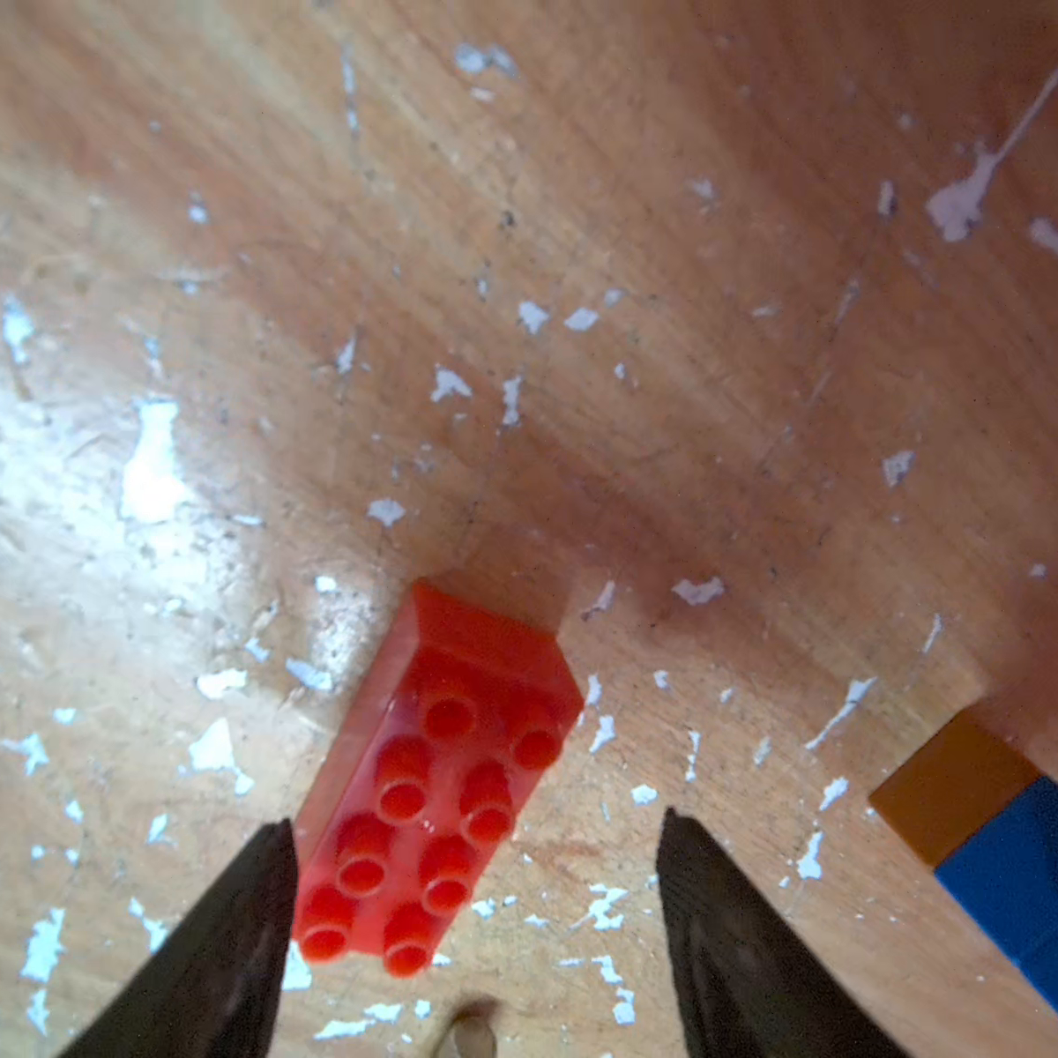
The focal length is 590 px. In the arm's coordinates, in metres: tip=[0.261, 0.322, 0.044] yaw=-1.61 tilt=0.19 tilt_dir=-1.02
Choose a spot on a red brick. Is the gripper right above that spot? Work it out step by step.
Red brick: at (455, 778)
Going straight down, the gripper lands at: (478, 825)
Error right in the picture ≈ -0.003 m
Error up in the picture ≈ 0.008 m
Picture right, in the arm's axes = (cos(yaw), sin(yaw)) = (cos(-1.61), sin(-1.61)) = (-0.039, -0.999)
Picture up, in the arm's axes = (-sin(yaw), cos(yaw)) = (0.999, -0.039)
Move = error right × picture right + error up × picture up = -0.003 × (-0.039, -0.999) + 0.008 × (0.999, -0.039) = (0.008, 0.003) m
Goal = tip + move = (0.261, 0.322) + (0.008, 0.003) = (0.269, 0.325) m
Distance to move = √(0.008² + 0.003²) = 0.009 m
Lined up (within 0.02 m)? 0.009 < 0.02, so yes
